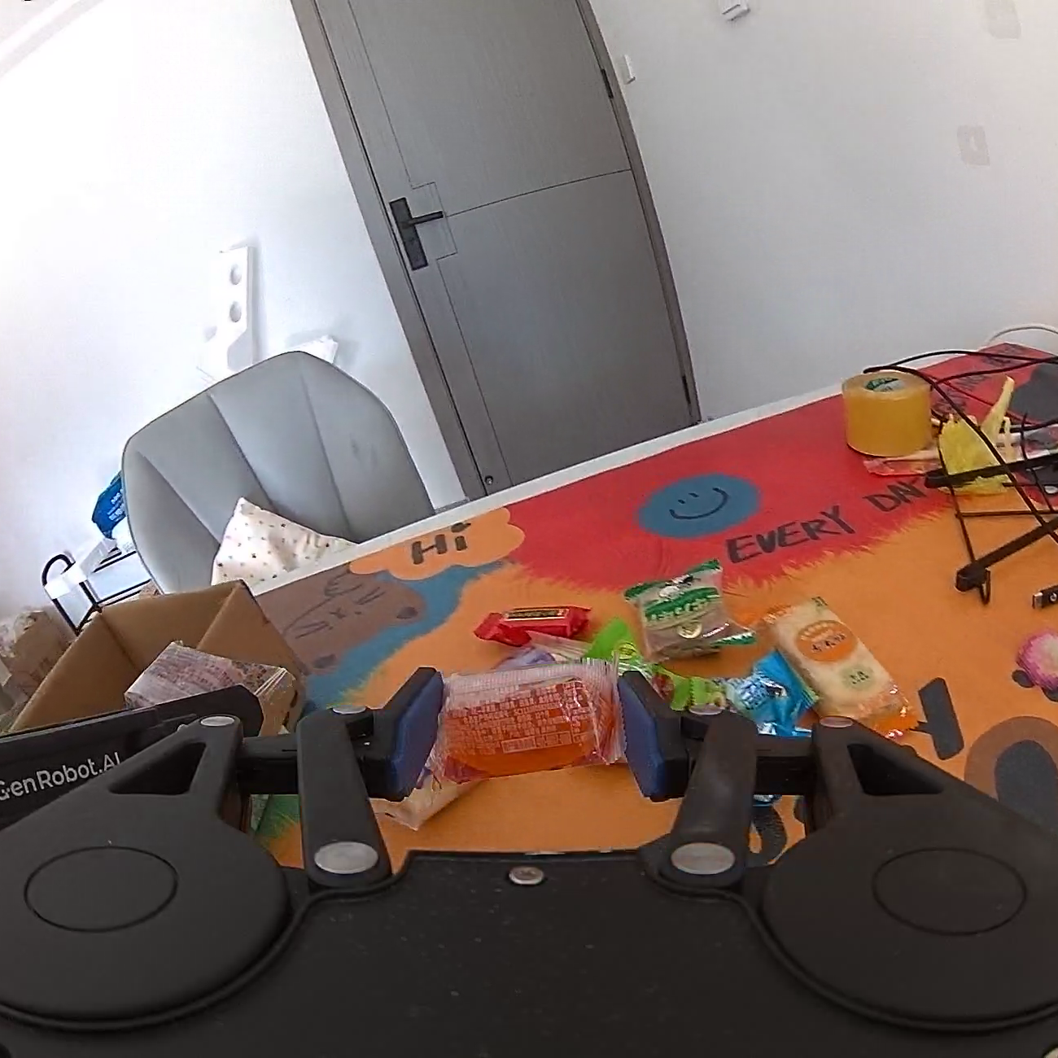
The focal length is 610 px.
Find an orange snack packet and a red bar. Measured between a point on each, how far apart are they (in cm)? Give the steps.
Orange snack packet: at (530, 721), depth ≈ 12.5 cm
Red bar: at (530, 623), depth ≈ 35.4 cm
Offset across the image ≈ 1.1 cm
Depth offset = 35.4 − 12.5 = 22.9 cm
Straight-line distance = √(offset across the image² + depth offset²) = √(1.1² + 22.9²) = 22.9 cm
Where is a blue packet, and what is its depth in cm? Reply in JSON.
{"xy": [764, 692], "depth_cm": 25.0}
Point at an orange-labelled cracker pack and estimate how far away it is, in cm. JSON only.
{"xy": [832, 659], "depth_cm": 25.2}
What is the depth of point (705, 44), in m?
0.935
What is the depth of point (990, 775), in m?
0.190
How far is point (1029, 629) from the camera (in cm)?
23.9
